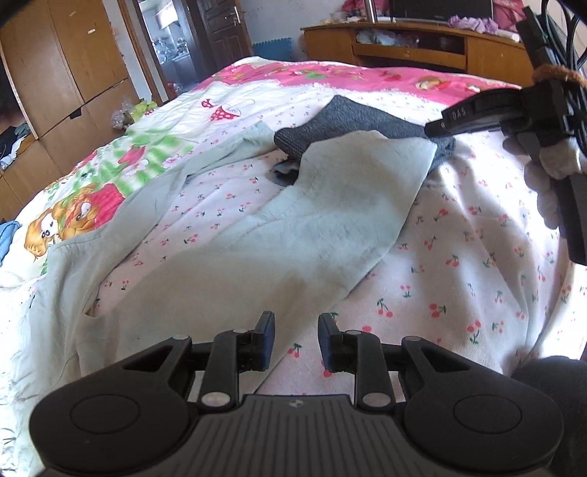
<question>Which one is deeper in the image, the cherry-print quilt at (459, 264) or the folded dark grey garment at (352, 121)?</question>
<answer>the folded dark grey garment</answer>
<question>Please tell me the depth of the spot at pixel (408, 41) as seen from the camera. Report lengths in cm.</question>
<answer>around 96.2 cm</answer>
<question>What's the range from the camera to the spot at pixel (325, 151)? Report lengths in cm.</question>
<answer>around 31.1 cm</answer>
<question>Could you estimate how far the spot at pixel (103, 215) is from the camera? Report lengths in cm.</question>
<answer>around 44.6 cm</answer>
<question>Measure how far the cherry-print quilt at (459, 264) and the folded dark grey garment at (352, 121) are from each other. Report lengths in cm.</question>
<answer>around 29.3 cm</answer>
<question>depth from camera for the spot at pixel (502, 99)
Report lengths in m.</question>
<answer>around 0.114 m</answer>
